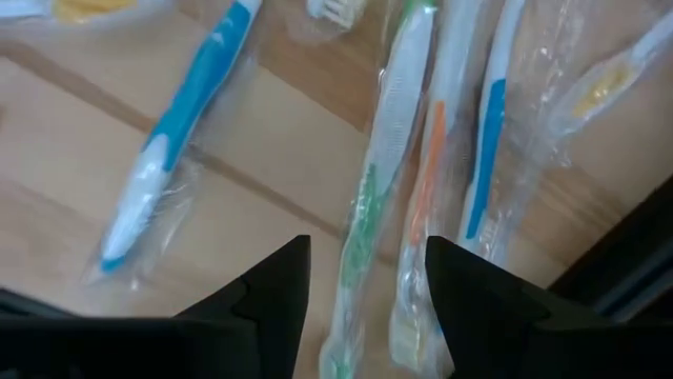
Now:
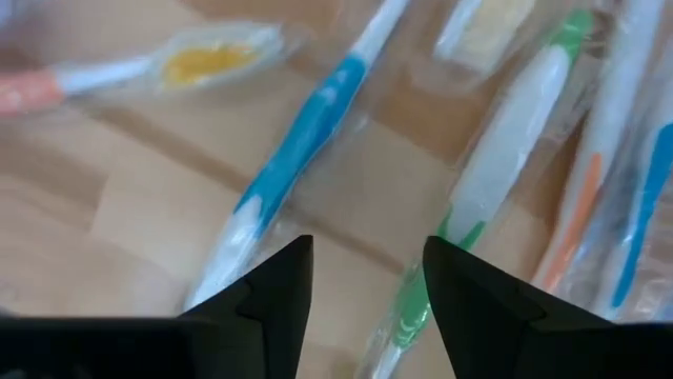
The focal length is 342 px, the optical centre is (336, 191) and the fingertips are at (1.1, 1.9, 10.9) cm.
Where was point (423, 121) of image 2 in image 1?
[302, 67]
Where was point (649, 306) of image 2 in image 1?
[489, 235]
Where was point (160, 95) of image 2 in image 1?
[54, 30]
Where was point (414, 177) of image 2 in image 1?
[301, 120]
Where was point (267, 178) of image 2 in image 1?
[171, 118]
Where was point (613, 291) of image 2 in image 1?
[467, 224]
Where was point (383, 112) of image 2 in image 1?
[266, 57]
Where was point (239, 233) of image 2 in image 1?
[148, 169]
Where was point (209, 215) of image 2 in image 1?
[120, 154]
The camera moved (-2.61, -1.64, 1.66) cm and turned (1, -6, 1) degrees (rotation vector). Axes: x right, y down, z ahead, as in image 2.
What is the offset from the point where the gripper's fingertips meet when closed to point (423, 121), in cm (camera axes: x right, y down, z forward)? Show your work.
Match in image 1: (302, 67)
Lens distortion: small
Without the rotation = (302, 67) rotated by (-1, 6, -1) degrees = (336, 75)
Disparity in x = 336 - 423 = -87 px
Pixels from centre = 336 - 336 = 0 px
Depth = (focal length * move right - pixels from centre * move ahead) / disparity = (342 * (-2.61) - 0 * 1.66) / (-87) = (-892.62 - 0) / (-87) = -892.62 / (-87) = 10.3 cm
Right of the camera = (x - centre x) * depth / focal length = (423 - 336) * 10.3 / 342 = 2.6 cm
Down from the camera = (y - centre y) * depth / focal length = (121 - 191) * 10.3 / 342 = -2.1 cm
From the fingertips = (right, down, depth) - fingertips = (2.6, -2.1, 10.3) - (1.1, 1.9, 10.9) = (1.5, -4.0, -0.6) cm
Is that point where the fingertips would close? no
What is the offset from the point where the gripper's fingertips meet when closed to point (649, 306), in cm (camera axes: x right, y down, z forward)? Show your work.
Match in image 1: (489, 235)
Lens distortion: small
Without the rotation = (489, 235) rotated by (-1, 6, -1) degrees = (536, 241)
Disparity in x = 536 - 649 = -113 px
Pixels from centre = 536 - 336 = 200 px
Depth = (focal length * move right - pixels from centre * move ahead) / disparity = (342 * (-2.61) - 200 * 1.66) / (-113) = (-892.62 - 332) / (-113) = -1224.62 / (-113) = 10.8 cm
Right of the camera = (x - centre x) * depth / focal length = (649 - 336) * 10.8 / 342 = 9.9 cm
Down from the camera = (y - centre y) * depth / focal length = (306 - 191) * 10.8 / 342 = 3.6 cm
From the fingertips = (right, down, depth) - fingertips = (9.9, 3.6, 10.8) - (1.1, 1.9, 10.9) = (8.8, 1.7, -0.1) cm
Is that point where the fingertips would close? no
